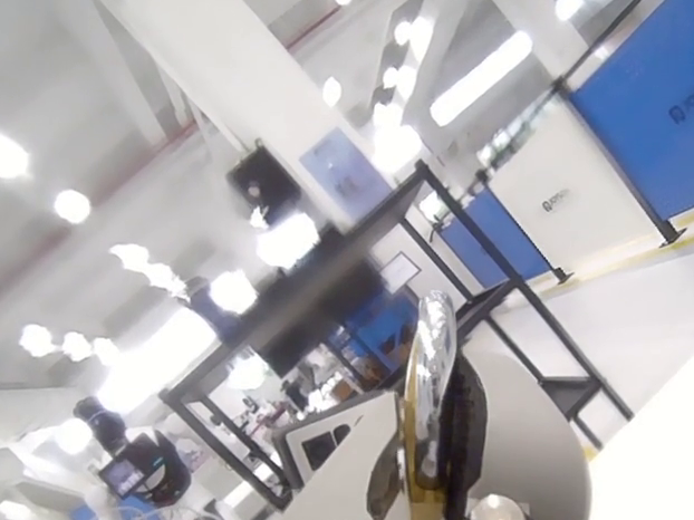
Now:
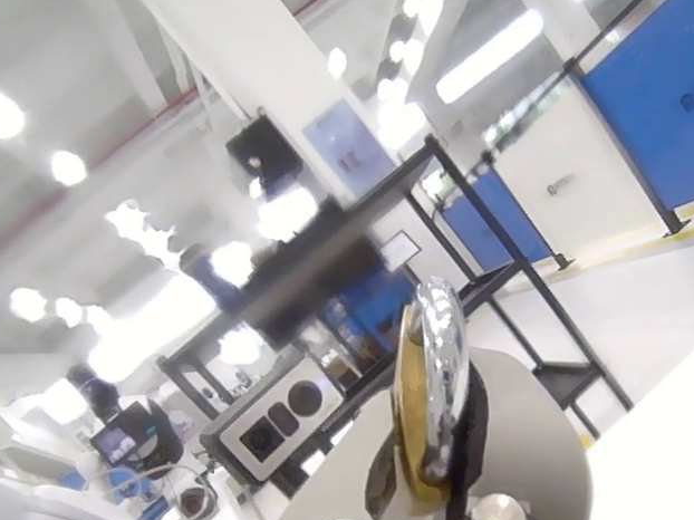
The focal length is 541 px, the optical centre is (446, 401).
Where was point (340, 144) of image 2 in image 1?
[337, 170]
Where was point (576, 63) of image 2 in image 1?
[565, 80]
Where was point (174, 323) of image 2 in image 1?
[177, 356]
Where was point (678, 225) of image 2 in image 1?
[674, 235]
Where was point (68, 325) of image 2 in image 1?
[75, 359]
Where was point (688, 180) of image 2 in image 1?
[682, 190]
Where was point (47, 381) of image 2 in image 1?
[57, 415]
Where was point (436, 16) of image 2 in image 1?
[427, 41]
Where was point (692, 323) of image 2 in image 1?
[693, 331]
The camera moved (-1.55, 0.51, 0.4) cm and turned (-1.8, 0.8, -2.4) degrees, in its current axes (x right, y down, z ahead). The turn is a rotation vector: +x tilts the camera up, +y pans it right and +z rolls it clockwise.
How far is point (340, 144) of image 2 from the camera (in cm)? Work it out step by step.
In image 1: (337, 170)
Lens distortion: small
Corrected for the turn = (337, 170) rotated by (1.8, -0.8, 2.4) degrees = (338, 144)
Parallax in x = 338 - 340 = -2 px, too small to triangulate
Estimated depth ≈ 396.1 cm
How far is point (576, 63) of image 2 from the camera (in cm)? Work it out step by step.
In image 1: (565, 80)
Lens distortion: too large to triangulate
Estimated depth ≈ 298.1 cm
